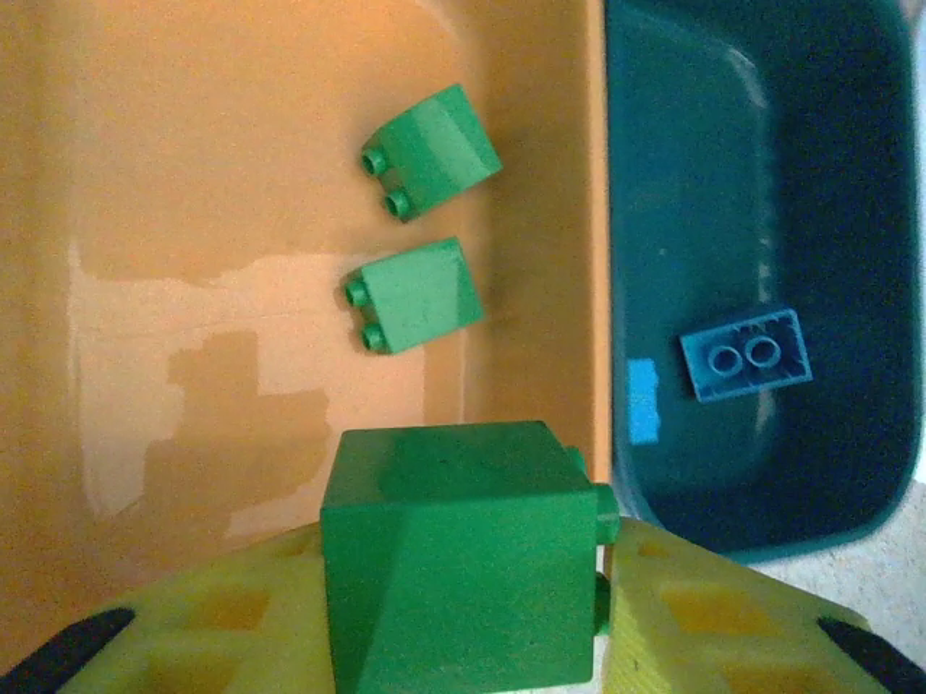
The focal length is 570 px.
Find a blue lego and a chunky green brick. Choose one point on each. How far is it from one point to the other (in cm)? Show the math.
Blue lego: pixel (750, 354), depth ≈ 24.9 cm
Chunky green brick: pixel (415, 295), depth ≈ 19.4 cm
Difference in the image plane ≈ 14.6 cm
Depth difference = 24.9 - 19.4 = 5.5 cm
Distance = sqrt(difference in the image plane^2 + depth difference^2) = sqrt(14.6^2 + 5.5^2) = 15.6 cm
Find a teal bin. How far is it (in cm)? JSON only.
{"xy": [760, 114], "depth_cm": 28.5}
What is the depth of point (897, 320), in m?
0.241
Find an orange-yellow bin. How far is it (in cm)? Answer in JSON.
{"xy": [191, 208], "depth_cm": 17.8}
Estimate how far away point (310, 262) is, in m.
0.193
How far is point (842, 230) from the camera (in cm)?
26.1
